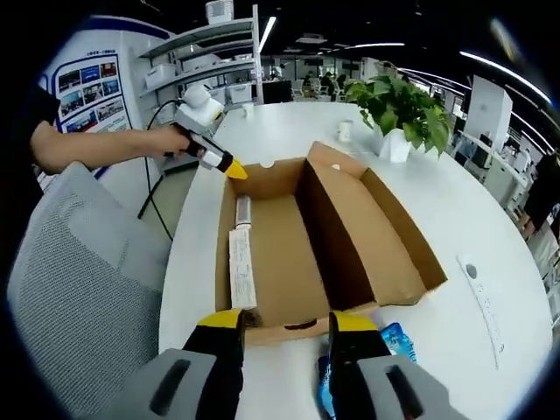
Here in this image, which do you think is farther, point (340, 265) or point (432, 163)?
point (432, 163)

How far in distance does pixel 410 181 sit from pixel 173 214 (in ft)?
6.081

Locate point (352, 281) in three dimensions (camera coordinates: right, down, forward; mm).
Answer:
(78, 67, 206)

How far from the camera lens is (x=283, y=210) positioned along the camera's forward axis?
0.370 metres

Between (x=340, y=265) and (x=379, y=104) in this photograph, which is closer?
(x=340, y=265)

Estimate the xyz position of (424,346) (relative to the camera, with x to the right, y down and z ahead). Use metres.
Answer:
(0.203, 0.178, 0.172)

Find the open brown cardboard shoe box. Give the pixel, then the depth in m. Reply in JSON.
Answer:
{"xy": [324, 245], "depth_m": 0.294}

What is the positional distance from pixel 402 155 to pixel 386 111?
0.691ft

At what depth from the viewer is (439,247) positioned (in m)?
0.293

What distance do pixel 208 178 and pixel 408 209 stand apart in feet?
1.740

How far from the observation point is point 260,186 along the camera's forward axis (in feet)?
1.198

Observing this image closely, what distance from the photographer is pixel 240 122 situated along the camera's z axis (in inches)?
35.79

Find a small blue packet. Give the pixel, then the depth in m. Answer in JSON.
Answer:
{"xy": [395, 341], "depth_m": 0.168}

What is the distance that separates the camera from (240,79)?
3703 mm

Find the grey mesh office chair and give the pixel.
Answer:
[79,280]

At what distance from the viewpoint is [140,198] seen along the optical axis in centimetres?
156.8

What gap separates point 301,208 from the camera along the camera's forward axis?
37.1 cm

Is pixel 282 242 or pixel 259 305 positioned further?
pixel 282 242

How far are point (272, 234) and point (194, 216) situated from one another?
189mm

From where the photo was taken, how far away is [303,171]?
1.169 ft
